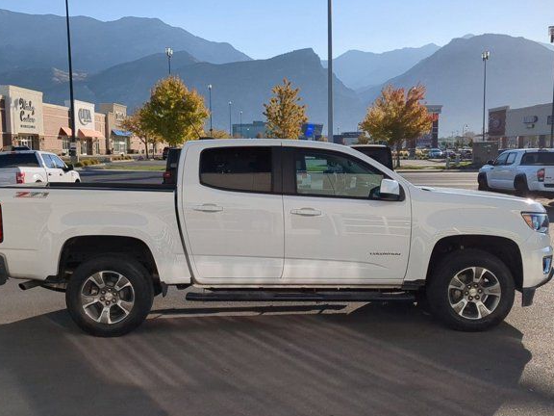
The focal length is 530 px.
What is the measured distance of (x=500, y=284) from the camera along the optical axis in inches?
210

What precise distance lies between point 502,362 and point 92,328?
3.82 metres

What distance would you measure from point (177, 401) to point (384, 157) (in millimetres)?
8304

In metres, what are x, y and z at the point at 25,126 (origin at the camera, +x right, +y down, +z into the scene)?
(-28.33, -9.16, 59.30)

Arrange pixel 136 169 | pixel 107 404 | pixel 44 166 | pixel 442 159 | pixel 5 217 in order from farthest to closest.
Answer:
1. pixel 442 159
2. pixel 136 169
3. pixel 44 166
4. pixel 5 217
5. pixel 107 404

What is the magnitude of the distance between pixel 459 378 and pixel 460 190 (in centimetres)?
227

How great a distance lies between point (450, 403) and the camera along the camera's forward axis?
3.90 metres

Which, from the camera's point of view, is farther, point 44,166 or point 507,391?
point 44,166

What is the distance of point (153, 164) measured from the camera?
5601 cm

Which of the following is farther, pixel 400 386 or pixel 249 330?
pixel 249 330

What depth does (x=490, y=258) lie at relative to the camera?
210 inches

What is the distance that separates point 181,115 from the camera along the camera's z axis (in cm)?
4553

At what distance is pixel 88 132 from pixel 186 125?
121 ft

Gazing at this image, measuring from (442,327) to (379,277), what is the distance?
95 cm

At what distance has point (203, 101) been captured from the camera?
4880 cm

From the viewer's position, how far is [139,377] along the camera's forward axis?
14.2ft

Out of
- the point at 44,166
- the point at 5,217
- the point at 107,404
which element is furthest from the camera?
the point at 44,166

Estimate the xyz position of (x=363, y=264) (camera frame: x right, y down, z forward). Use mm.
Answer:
(850, 556, 5259)

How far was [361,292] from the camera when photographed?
17.5ft

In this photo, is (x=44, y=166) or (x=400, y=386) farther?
(x=44, y=166)

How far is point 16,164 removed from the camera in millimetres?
15254

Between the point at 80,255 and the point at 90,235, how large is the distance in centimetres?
36

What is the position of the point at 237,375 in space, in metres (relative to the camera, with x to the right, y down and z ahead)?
(-0.33, 1.39, 4.39)
